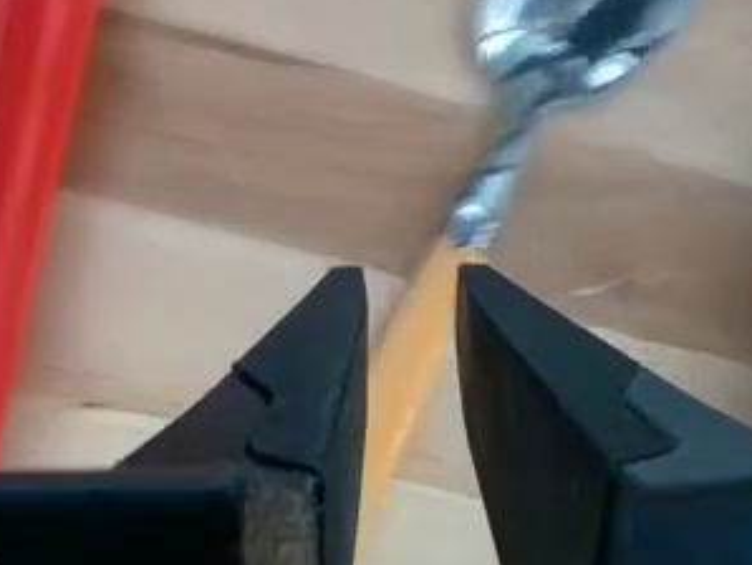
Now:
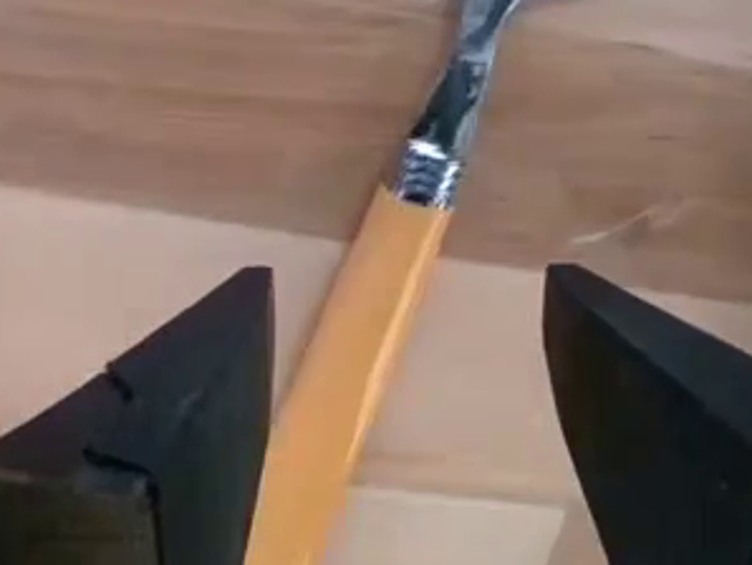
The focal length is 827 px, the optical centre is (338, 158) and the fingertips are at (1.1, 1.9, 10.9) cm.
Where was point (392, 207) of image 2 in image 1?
[444, 254]
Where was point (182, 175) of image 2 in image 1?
[292, 218]
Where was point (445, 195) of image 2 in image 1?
[485, 248]
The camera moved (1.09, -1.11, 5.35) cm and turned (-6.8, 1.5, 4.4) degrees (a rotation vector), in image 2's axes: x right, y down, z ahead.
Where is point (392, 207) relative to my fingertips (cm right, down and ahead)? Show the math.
Match in image 1: (444, 254)
Lens distortion: small
Without the rotation = (444, 254) rotated by (6.8, -1.5, -4.4) degrees = (425, 148)
Shift in y = 148 − 207 = -59 px
Pixels from centre = 148 − 158 = -10 px
Depth = (focal length × move down − pixels from centre × move ahead) / shift = (827 × (-1.11) − (-10) × 5.35) / (-59) = (-917.97 − (-53.5)) / (-59) = -864.47 / (-59) = 14.7 cm
Right of the camera = (x − centre x) × depth / focal length = (392 − 338) × 14.7 / 827 = 1.0 cm
Down from the camera = (y − centre y) × depth / focal length = (207 − 158) × 14.7 / 827 = 0.9 cm
Offset = (right, down, depth) − fingertips = (1.0, 0.9, 14.7) − (1.1, 1.9, 10.9) = (-0.1, -1.0, 3.8) cm
Would closing now pinch that exact spot? no
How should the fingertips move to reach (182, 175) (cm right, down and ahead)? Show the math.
Match in image 1: (292, 218)
Lens distortion: small
Without the rotation = (292, 218) rotated by (6.8, -1.5, -4.4) degrees = (271, 124)
Shift in x = 271 − 182 = 89 px
Pixels from centre = 271 − 338 = -67 px
Depth = (focal length × move right − pixels from centre × move ahead) / shift = (827 × 1.09 − (-67) × 5.35) / 89 = (901.43 − (-358.45)) / 89 = 1259.88 / 89 = 14.2 cm
Right of the camera = (x − centre x) × depth / focal length = (182 − 338) × 14.2 / 827 = -2.7 cm
Down from the camera = (y − centre y) × depth / focal length = (175 − 158) × 14.2 / 827 = 0.3 cm
Offset = (right, down, depth) − fingertips = (-2.7, 0.3, 14.2) − (1.1, 1.9, 10.9) = (-3.8, -1.6, 3.3) cm
Would closing now pinch that exact spot? no
